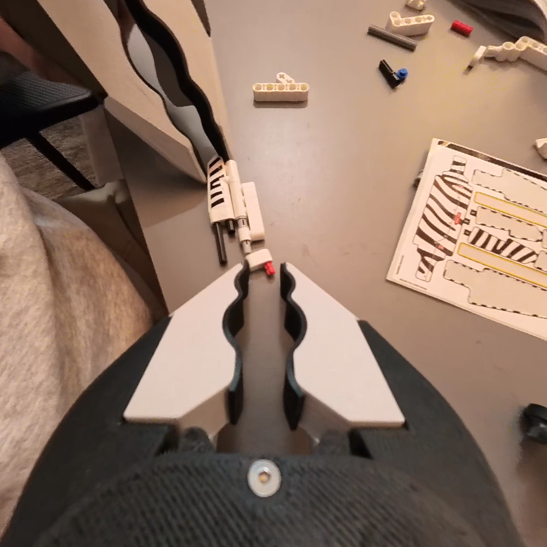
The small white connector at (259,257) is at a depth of 16.1cm.
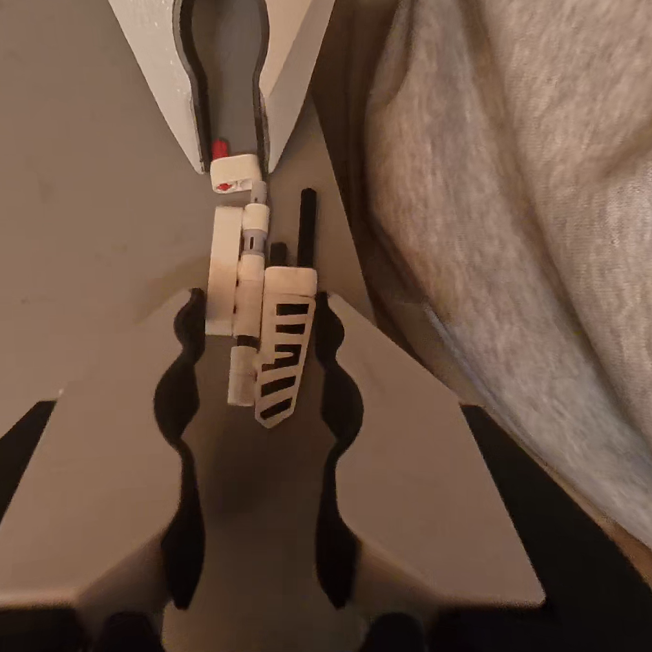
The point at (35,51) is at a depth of 16.7cm.
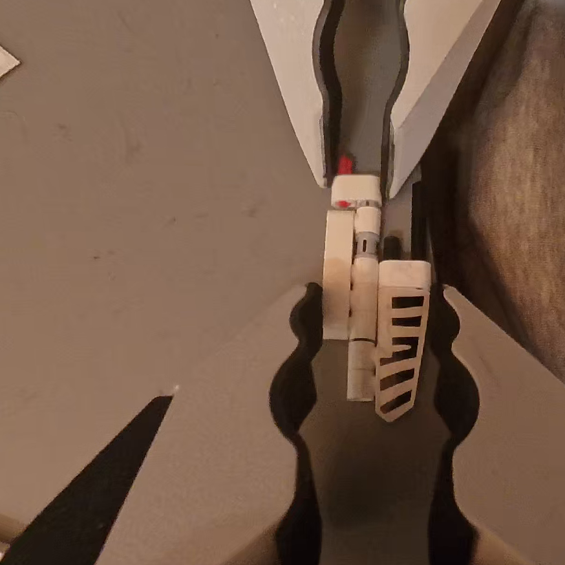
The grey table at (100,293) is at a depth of 16.9cm.
